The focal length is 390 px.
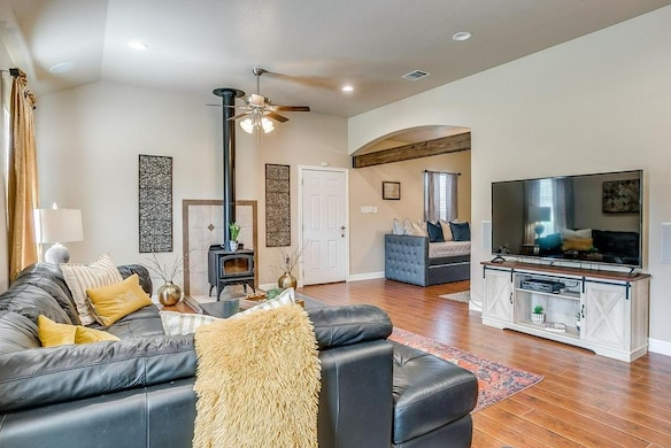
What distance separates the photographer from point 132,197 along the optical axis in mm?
5253

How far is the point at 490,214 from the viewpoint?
15.7ft

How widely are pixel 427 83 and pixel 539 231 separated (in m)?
2.41

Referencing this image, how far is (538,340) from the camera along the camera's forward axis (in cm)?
385

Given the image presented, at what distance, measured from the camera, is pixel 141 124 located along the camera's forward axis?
5.32 metres

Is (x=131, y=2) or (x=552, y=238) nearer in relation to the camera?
(x=131, y=2)

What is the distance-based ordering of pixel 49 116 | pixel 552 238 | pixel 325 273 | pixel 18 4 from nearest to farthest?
pixel 18 4 → pixel 552 238 → pixel 49 116 → pixel 325 273

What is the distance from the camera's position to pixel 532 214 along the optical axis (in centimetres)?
413

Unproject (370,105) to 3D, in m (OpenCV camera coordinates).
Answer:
(0.56, -1.89, 6.26)

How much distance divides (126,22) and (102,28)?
0.77ft

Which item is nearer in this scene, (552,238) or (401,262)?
(552,238)

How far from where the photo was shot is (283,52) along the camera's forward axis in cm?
409

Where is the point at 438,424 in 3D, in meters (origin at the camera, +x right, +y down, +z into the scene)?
(0.46, 0.89, 1.74)

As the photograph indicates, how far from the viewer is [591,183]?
12.0 feet

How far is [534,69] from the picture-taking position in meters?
4.29

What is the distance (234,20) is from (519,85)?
314cm

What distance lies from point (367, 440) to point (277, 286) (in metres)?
4.69

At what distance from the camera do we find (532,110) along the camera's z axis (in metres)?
4.33

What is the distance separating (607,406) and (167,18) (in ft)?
14.4

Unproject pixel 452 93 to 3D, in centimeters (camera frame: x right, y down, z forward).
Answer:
(155, -173, 521)

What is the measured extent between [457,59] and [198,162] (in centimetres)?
375

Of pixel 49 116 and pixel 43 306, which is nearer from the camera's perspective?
pixel 43 306

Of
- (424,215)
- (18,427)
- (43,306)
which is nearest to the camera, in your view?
(18,427)
